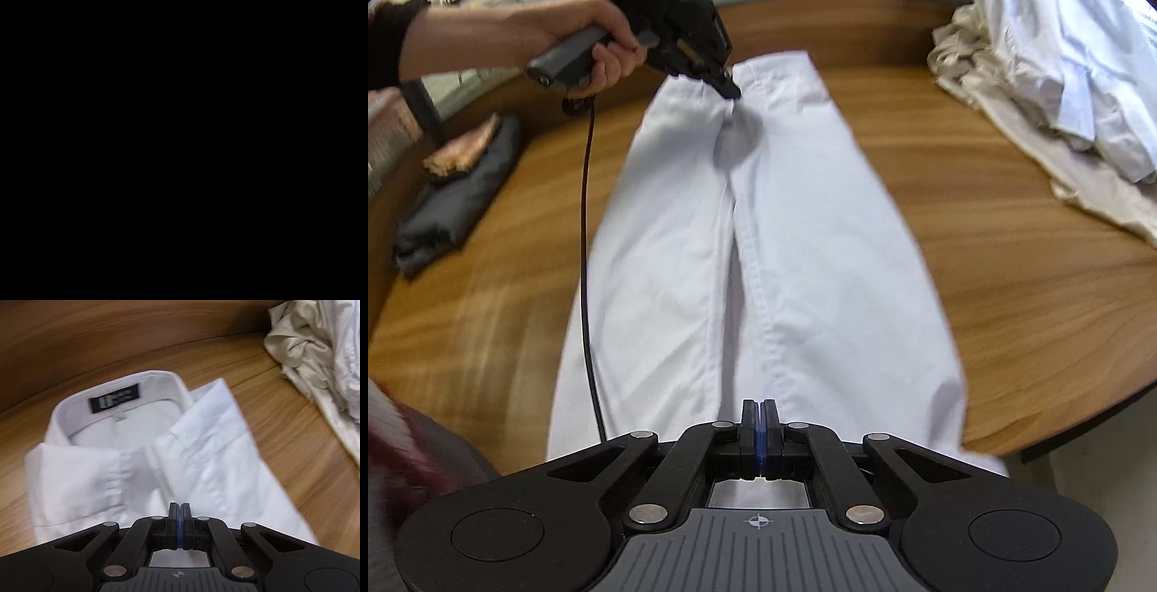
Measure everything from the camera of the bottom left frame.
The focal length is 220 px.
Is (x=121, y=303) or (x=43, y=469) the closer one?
(x=43, y=469)

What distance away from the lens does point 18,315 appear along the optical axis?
0.125 metres

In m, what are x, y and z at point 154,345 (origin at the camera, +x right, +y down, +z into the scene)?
(-0.035, -0.142, 0.283)

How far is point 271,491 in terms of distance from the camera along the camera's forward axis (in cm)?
22.5

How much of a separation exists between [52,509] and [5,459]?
10.5cm

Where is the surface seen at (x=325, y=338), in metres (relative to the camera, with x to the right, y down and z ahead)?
(0.283, -0.213, 0.318)

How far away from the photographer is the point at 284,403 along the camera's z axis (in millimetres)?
323

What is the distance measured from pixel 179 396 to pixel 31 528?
0.648ft

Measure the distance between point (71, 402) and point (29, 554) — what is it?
0.529 ft

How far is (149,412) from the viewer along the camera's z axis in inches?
9.39

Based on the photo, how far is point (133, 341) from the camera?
9.95 inches

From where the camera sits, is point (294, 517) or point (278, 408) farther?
point (278, 408)

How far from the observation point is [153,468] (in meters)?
0.169

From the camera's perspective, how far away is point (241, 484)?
0.190 metres

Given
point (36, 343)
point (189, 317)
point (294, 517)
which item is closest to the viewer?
point (36, 343)

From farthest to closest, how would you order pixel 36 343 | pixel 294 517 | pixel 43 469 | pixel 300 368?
pixel 300 368 > pixel 294 517 > pixel 36 343 > pixel 43 469

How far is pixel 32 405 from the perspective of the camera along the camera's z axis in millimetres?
207

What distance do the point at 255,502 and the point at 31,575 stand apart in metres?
0.196

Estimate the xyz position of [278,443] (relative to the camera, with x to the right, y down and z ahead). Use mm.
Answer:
(134, -3, 278)

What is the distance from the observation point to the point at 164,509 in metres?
0.171

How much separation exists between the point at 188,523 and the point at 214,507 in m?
0.078

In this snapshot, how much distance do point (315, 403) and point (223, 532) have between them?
373 millimetres

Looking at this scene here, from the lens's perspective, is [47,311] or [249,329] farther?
[249,329]
